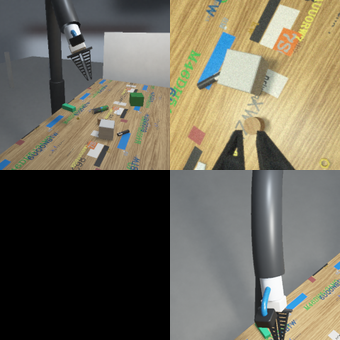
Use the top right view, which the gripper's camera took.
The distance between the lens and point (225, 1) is 12 in.
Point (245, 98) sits 11 in from the camera.
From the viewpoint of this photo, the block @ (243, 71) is 10 in away.
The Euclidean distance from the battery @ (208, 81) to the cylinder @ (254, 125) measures 4 in.
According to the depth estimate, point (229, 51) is 10 in from the camera.
